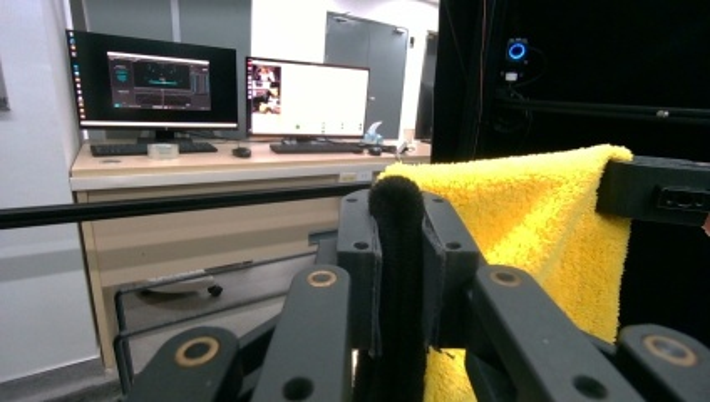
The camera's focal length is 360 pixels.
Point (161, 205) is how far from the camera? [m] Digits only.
0.942

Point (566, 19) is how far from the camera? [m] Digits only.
1.249

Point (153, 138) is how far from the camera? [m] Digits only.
1.588

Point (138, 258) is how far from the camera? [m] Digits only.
1.269

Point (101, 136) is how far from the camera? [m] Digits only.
1.489

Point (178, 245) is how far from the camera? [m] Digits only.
1.331

